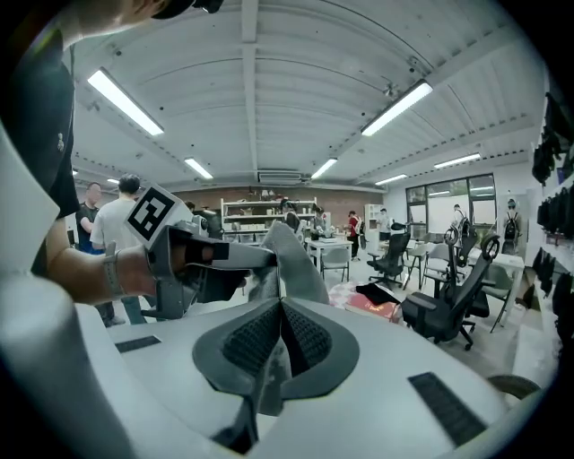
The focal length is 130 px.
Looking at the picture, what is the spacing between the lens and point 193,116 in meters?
1.403

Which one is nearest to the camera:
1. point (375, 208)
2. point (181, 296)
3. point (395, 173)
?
point (181, 296)

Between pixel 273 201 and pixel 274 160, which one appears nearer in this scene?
pixel 274 160

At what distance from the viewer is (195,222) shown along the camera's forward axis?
159 millimetres

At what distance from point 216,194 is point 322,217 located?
319.6 cm

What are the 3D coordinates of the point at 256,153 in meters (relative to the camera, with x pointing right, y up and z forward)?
(-0.594, 1.529, 2.485)

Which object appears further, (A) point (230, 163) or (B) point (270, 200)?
(B) point (270, 200)

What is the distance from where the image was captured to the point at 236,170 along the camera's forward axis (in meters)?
3.392

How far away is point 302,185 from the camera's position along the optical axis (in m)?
4.060

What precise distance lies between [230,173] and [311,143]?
2320mm

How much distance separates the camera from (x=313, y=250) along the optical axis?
255.3 centimetres

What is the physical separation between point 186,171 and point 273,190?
2.493 m

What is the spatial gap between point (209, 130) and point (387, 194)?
18.380 feet

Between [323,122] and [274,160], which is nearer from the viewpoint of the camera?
[323,122]

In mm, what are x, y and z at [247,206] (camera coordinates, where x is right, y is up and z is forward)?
(-1086, 671, 3802)

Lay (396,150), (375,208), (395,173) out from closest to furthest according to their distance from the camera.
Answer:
(396,150)
(395,173)
(375,208)

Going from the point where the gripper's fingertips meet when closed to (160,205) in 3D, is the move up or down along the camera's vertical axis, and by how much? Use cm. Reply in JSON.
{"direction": "up", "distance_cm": 8.0}

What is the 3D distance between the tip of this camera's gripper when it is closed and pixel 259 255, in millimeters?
62

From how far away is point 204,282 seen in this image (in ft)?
0.520

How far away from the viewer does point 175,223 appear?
122 mm

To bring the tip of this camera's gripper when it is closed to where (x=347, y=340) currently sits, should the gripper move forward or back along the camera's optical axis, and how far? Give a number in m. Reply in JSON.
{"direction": "back", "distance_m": 0.056}

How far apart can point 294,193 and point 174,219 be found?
4115 mm

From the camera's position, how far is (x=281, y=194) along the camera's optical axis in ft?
13.129

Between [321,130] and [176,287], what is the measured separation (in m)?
2.684

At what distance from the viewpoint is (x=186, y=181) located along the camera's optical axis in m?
3.541

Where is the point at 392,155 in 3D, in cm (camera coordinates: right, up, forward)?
(248.9, 173.9, 245.7)

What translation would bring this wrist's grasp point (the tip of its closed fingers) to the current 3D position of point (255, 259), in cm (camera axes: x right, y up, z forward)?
(-2.9, 1.8, 5.0)
